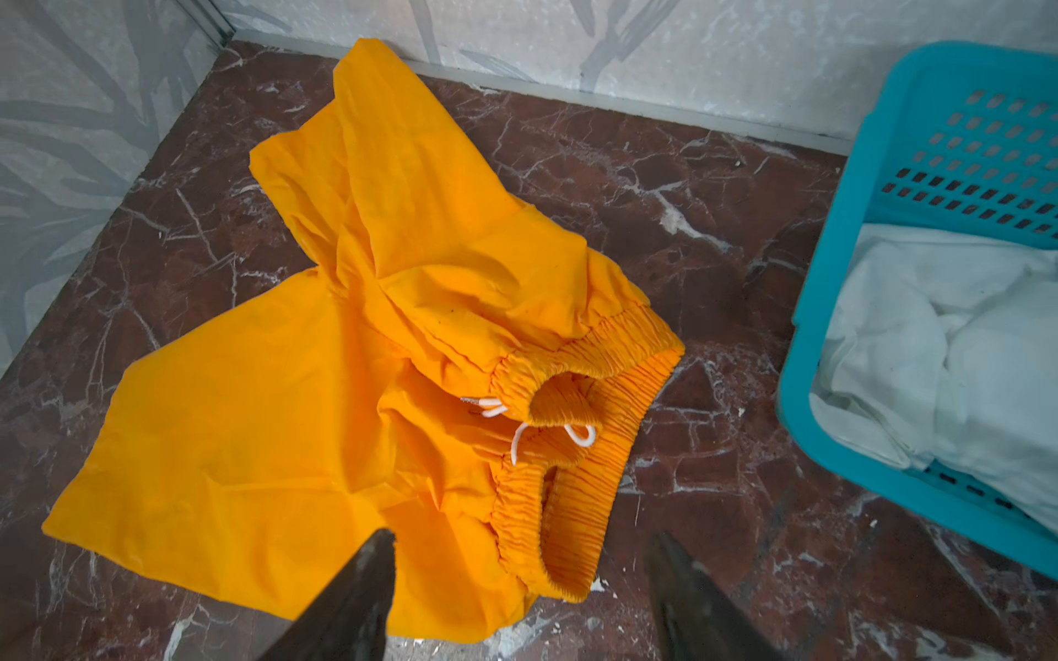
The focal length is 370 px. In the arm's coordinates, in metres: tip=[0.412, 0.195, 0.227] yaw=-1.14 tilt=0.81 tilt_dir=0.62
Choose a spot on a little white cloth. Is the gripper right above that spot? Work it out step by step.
Little white cloth: at (938, 361)
Spot straight below the gripper: (565, 492)
Error right in the picture: about 0.251 m
Error up in the picture: about 0.077 m
Picture right, in the arm's axes = (cos(yaw), sin(yaw)) = (cos(-1.14), sin(-1.14)) = (0.418, -0.909)
Picture up, in the arm's axes = (-sin(yaw), cos(yaw)) = (0.909, 0.418)
Move = error right * picture right + error up * picture up = 0.251 * (0.418, -0.909) + 0.077 * (0.909, 0.418) = (0.175, -0.196) m
Target = tip + move = (0.412, 0.195) + (0.175, -0.196) = (0.587, -0.001) m
Length of the move = sqrt(0.175^2 + (-0.196)^2) = 0.263 m
Lined up (within 0.02 m)? 0.263 >= 0.02, so no
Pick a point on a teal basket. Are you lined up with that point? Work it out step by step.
Teal basket: at (953, 161)
Spot straight below the gripper: (565, 492)
Error right in the picture: about 0.287 m
Error up in the picture: about 0.208 m
Picture right, in the arm's axes = (cos(yaw), sin(yaw)) = (cos(-1.14), sin(-1.14)) = (0.418, -0.909)
Picture up, in the arm's axes = (-sin(yaw), cos(yaw)) = (0.909, 0.418)
Move = error right * picture right + error up * picture up = 0.287 * (0.418, -0.909) + 0.208 * (0.909, 0.418) = (0.309, -0.174) m
Target = tip + move = (0.412, 0.195) + (0.309, -0.174) = (0.721, 0.021) m
Length of the move = sqrt(0.309^2 + (-0.174)^2) = 0.355 m
Lined up (within 0.02 m)? 0.355 >= 0.02, so no
